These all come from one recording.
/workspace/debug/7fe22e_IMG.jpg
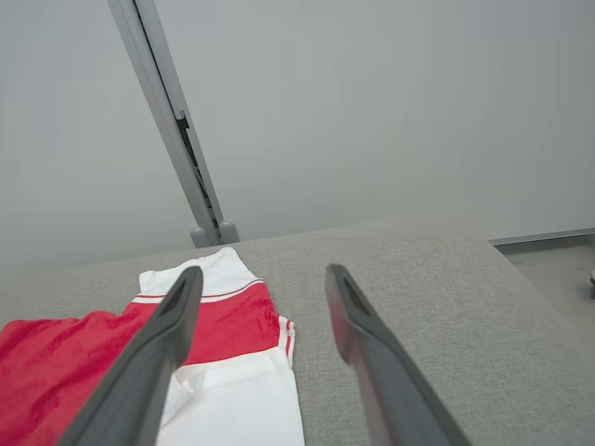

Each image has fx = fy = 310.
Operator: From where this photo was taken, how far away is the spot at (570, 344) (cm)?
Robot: 27.9cm
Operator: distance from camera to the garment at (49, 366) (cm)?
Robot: 26.3cm
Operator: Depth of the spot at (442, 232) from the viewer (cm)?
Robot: 42.2cm
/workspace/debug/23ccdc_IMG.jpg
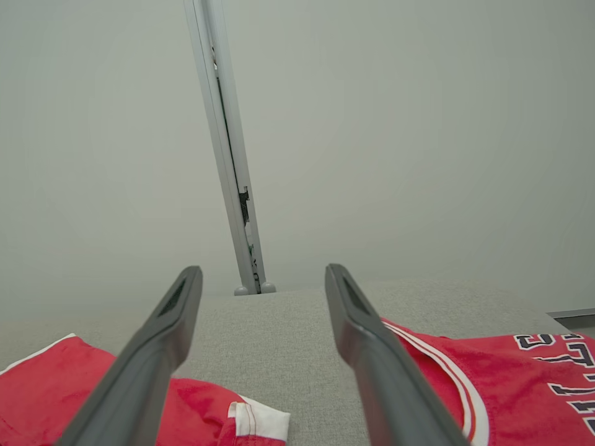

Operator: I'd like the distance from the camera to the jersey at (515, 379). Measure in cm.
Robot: 25.9cm
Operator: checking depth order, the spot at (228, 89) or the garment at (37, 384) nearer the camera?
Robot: the garment at (37, 384)
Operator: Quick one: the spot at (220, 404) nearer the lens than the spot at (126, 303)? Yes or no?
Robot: yes
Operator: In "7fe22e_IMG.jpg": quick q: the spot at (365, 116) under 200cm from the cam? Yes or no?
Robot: yes
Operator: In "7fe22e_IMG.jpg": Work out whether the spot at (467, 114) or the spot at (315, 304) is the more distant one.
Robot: the spot at (467, 114)
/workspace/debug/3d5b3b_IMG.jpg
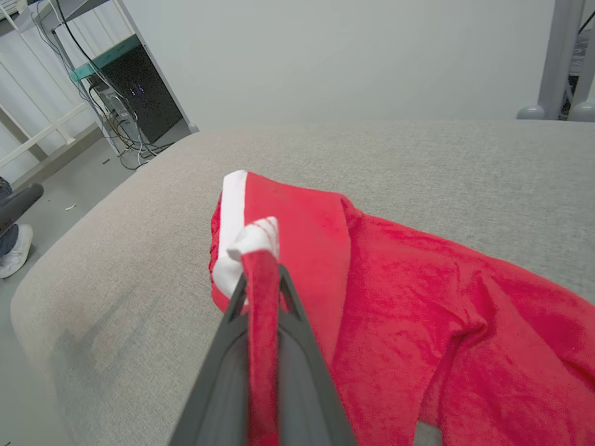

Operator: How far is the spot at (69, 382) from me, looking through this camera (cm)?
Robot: 25.7cm
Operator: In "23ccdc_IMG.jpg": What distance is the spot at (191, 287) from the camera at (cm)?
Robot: 9.1cm
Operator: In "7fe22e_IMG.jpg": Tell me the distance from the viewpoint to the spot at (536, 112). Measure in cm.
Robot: 64.5cm
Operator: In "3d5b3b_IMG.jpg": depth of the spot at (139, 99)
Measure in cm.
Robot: 157.7cm
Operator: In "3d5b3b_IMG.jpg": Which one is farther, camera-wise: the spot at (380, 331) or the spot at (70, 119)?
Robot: the spot at (70, 119)
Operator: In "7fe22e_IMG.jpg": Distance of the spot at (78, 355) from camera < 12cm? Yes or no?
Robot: no
